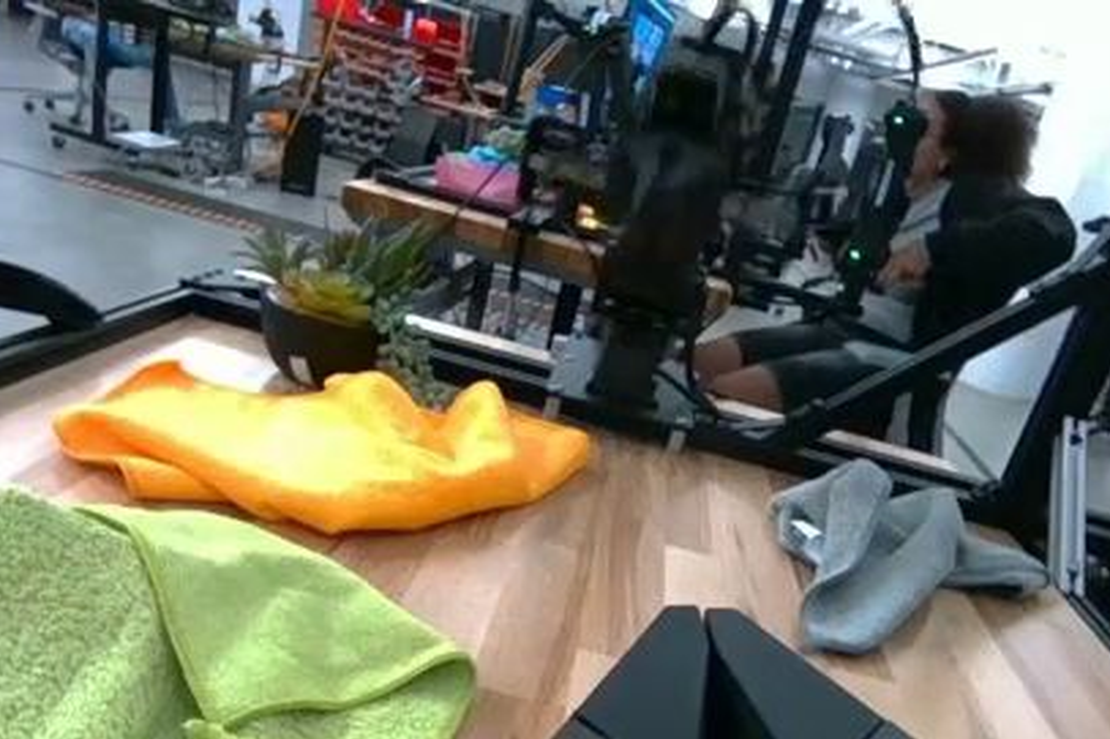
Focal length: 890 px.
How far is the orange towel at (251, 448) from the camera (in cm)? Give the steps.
Real size: about 31.5 cm
Endpoints: (60, 440), (586, 462)
Apparent size = sqrt((586 - 60)^2 + (462 - 440)^2) = 526 px
Depth = focal length * real size / apparent size = 890 * 31.5 / 526 = 53.3 cm
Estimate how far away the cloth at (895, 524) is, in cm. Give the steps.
Real size: about 9.7 cm
Endpoints: (873, 465), (923, 601)
Apparent size = sqrt((923 - 873)^2 + (601 - 465)^2) = 145 px
Depth = focal length * real size / apparent size = 890 * 9.7 / 145 = 59.5 cm
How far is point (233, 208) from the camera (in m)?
4.793
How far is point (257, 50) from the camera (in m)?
4.828
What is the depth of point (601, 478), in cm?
63.7
